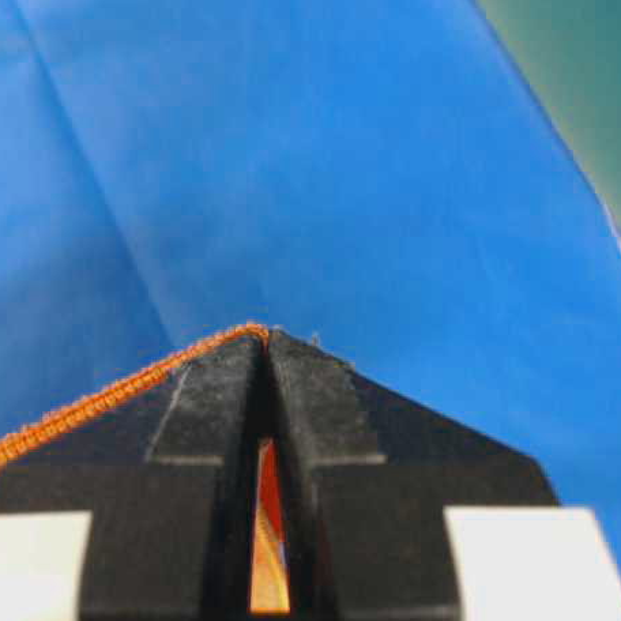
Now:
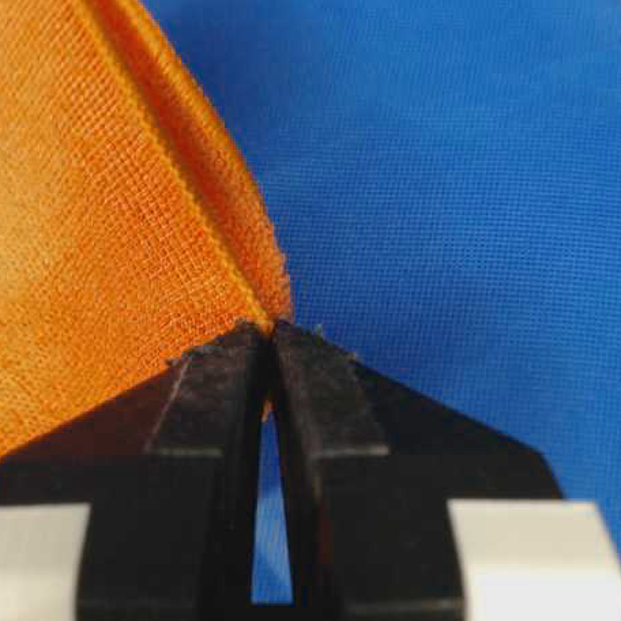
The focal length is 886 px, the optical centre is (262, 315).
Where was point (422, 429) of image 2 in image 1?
on the gripper
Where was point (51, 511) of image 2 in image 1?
on the gripper
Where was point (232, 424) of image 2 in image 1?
on the gripper
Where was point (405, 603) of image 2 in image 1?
on the gripper
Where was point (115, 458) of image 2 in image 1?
on the gripper
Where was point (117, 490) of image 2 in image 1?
on the gripper
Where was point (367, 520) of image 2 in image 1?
on the gripper
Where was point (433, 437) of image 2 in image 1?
on the gripper
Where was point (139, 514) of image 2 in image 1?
on the gripper
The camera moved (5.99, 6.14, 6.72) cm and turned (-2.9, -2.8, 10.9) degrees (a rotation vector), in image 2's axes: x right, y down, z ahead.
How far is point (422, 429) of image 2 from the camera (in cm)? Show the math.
Same point in image 1: it moves with the camera, so can't triangulate
Estimated depth: about 9.7 cm
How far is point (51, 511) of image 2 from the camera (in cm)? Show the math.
Same point in image 1: it moves with the camera, so can't triangulate
Estimated depth: about 7.9 cm
